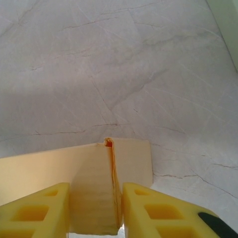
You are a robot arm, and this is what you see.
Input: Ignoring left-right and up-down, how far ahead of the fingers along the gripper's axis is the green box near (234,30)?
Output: 8 cm more.
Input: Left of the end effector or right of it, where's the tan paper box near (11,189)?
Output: My answer: left.
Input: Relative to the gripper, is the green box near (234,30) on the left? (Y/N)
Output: N.
